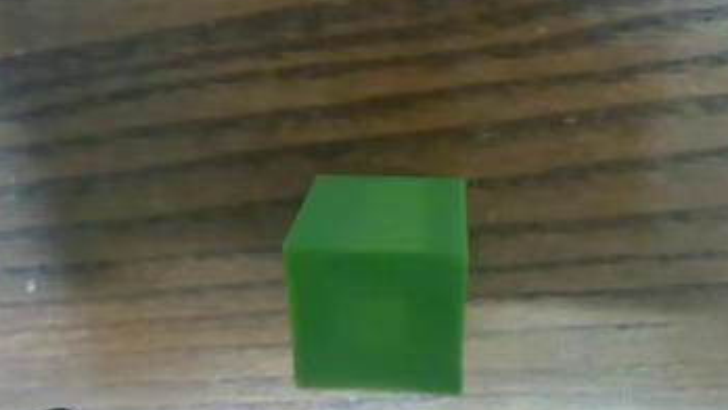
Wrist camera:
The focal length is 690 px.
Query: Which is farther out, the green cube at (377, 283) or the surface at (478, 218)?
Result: the surface at (478, 218)
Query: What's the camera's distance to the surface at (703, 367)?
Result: 0.126 m
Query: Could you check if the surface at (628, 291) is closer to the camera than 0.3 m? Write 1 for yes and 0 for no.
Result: 1
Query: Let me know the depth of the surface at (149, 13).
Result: 0.111 m
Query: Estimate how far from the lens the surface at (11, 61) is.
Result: 0.117 m
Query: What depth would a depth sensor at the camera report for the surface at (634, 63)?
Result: 0.105 m
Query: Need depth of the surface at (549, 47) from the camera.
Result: 0.106 m
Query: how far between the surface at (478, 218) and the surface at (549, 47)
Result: 0.031 m
